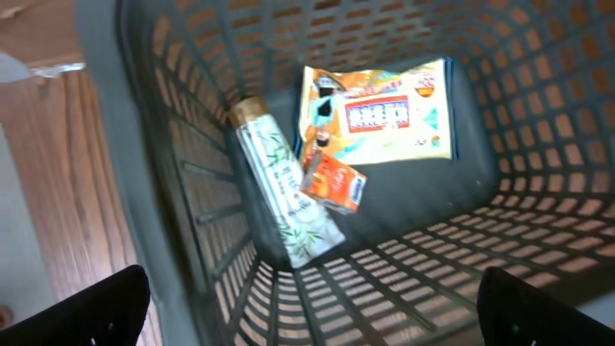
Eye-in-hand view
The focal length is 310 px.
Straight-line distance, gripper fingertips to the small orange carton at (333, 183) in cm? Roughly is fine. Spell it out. twenty-eight centimetres
